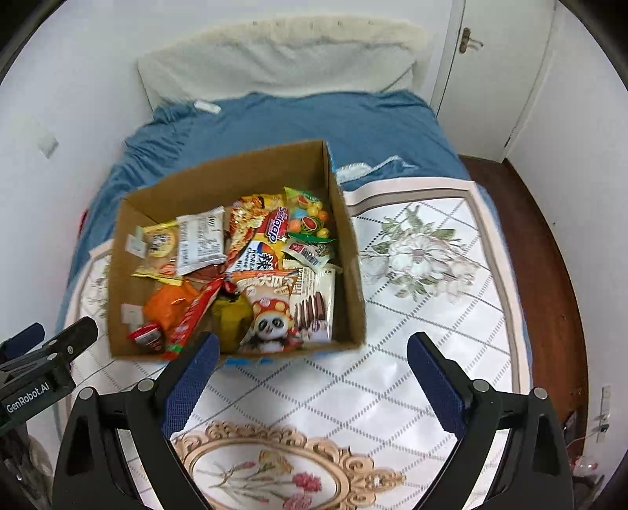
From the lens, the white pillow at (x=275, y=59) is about 842 mm away.
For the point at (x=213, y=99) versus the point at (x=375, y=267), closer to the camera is the point at (x=375, y=267).
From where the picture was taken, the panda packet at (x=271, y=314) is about 259 mm away.
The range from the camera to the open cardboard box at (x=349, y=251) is 257 mm.
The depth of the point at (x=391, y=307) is 306 mm.
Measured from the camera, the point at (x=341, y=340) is 292 mm away.
